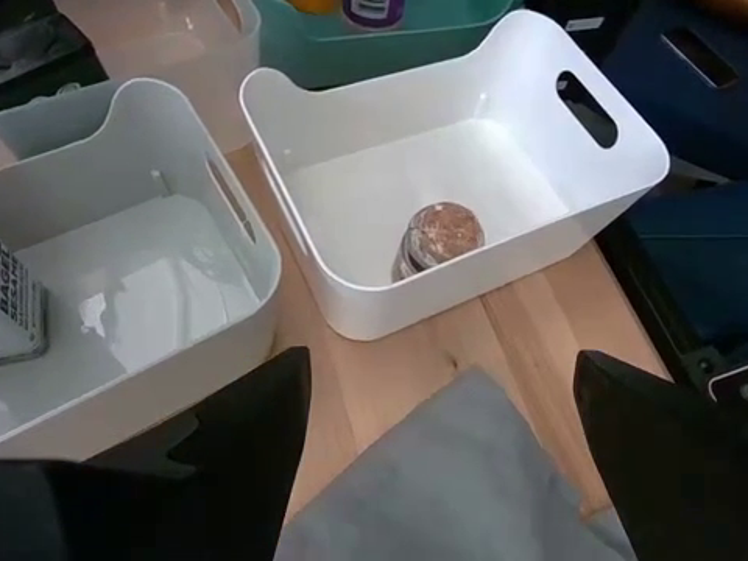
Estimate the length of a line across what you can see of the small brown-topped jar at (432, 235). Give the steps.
True size ≈ 4.3 cm
Opposite edges: (399, 249), (476, 218)
Apparent size = √((476 − 399)² + (249 − 218)²) = 83 px
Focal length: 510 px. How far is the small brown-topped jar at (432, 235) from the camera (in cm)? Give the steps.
Depth = focal length × true size / apparent size = 510 × 4.3 / 83 = 26.4 cm
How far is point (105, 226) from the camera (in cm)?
28.6
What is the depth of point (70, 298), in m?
0.266
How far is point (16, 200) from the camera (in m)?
0.247
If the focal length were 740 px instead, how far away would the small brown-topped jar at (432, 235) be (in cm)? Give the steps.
Depth = focal length × true size / apparent size = 740 × 4.3 / 83 = 38.3 cm
